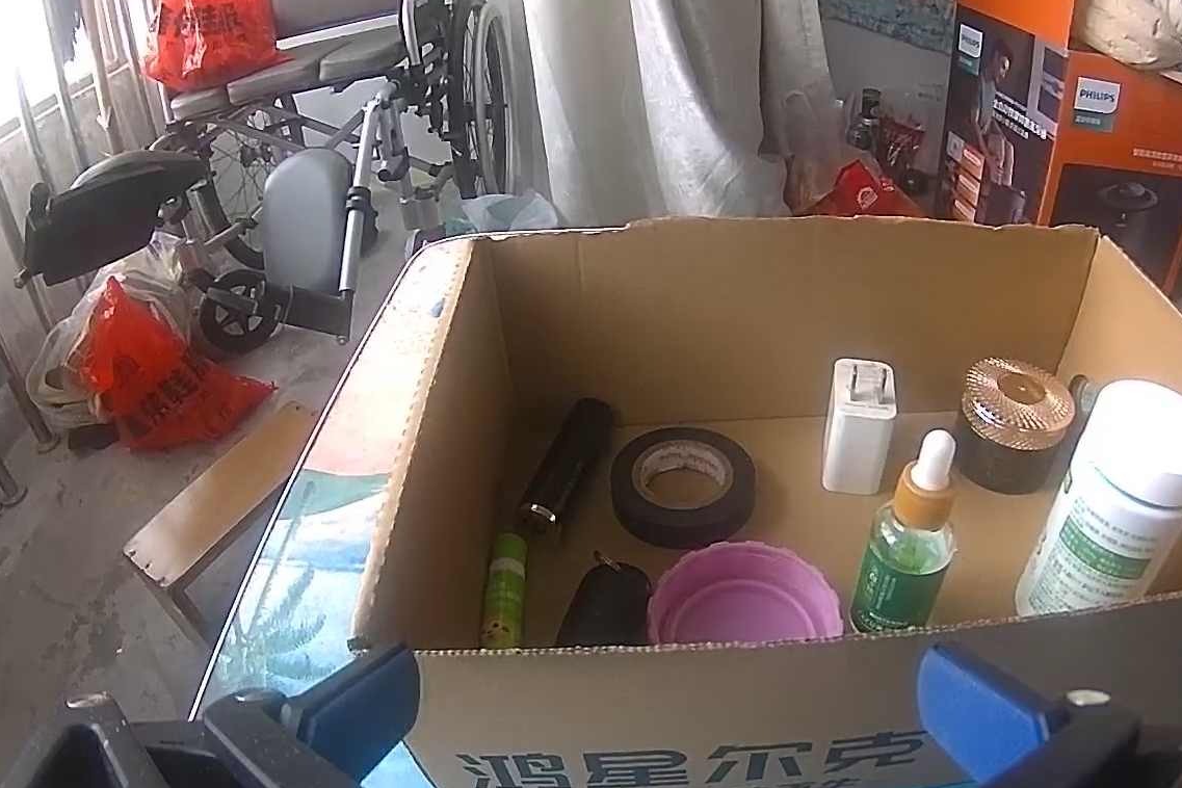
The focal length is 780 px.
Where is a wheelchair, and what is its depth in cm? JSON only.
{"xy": [350, 71], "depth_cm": 104.6}
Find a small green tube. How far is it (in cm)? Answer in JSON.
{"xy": [505, 591], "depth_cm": 30.6}
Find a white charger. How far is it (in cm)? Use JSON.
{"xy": [860, 424], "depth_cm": 33.6}
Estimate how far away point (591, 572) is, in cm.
31.3
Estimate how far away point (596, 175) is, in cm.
128.2
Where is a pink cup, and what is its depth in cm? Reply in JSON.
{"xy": [744, 596], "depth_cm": 30.9}
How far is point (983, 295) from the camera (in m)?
0.35
